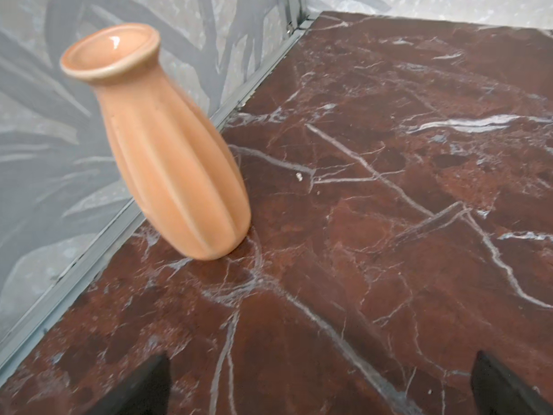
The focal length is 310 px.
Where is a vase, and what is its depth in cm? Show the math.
Position in the image: (175, 161)
Edge pixels: (118, 166), (206, 117)
Size in pixels = sqrt((206 - 118)**2 + (166 - 117)**2) = 101 px
Actual size ~ 4.7 cm
Distance from the camera = focal length * actual size / size in pixels = 310 * 4.7 / 101 = 14.4 cm
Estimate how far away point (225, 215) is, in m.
0.179
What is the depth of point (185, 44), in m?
0.334
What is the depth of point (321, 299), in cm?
18.6
